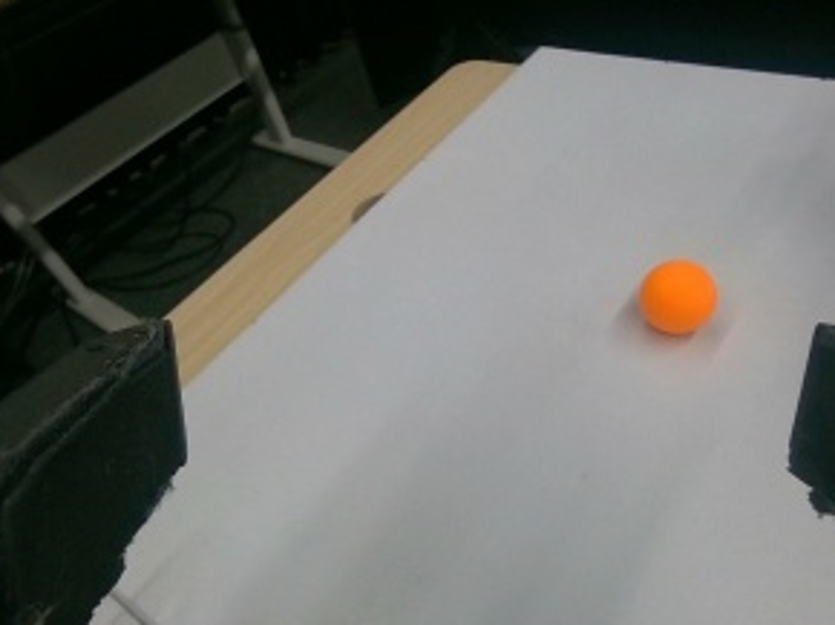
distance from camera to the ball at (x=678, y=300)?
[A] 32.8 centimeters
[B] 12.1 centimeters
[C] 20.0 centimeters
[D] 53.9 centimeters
[A]
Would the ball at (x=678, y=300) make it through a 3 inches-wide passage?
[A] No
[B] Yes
[B]
